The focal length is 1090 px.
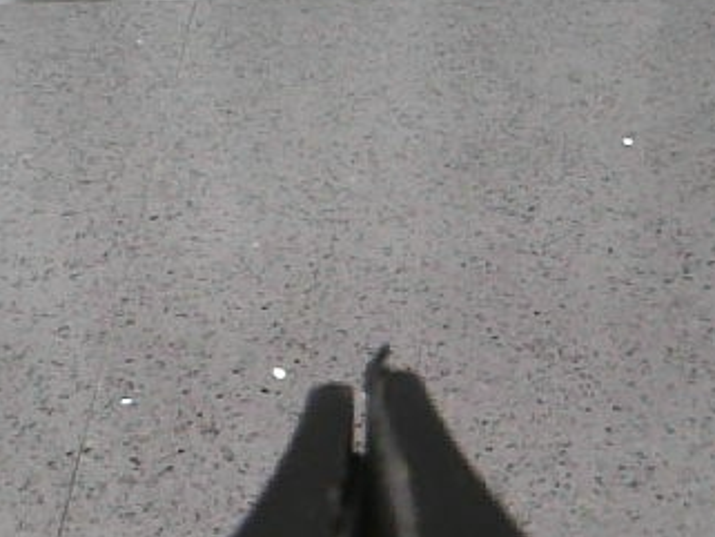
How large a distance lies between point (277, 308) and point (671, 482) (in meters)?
0.155

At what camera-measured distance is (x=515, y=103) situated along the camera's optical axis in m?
0.531

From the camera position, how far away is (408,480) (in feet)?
0.302

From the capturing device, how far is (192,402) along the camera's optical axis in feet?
1.272

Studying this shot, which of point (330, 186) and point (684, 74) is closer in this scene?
point (330, 186)

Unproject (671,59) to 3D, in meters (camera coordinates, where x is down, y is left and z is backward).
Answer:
(-0.108, -0.162, -0.561)

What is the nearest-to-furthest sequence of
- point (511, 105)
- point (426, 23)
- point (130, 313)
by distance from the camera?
point (130, 313) → point (511, 105) → point (426, 23)

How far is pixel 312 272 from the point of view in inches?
17.28

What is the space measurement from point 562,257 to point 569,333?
44 mm

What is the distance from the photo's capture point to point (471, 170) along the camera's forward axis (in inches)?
19.27

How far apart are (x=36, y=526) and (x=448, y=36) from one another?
34.6 cm

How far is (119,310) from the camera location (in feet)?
1.394

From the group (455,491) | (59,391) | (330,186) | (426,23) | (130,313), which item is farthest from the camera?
(426,23)

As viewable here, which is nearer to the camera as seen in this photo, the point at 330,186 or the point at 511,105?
the point at 330,186

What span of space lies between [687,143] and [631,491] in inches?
8.04

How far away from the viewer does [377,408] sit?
0.105 metres

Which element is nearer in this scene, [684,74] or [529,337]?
[529,337]

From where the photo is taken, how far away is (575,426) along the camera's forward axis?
37.6 centimetres

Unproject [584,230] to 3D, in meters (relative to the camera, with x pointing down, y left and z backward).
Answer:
(-0.016, -0.094, -0.454)

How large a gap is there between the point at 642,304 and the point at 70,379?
0.213 meters

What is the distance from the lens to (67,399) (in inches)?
15.36

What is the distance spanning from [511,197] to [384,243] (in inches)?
2.50

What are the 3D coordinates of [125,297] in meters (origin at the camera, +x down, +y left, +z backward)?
(0.011, 0.090, -0.430)
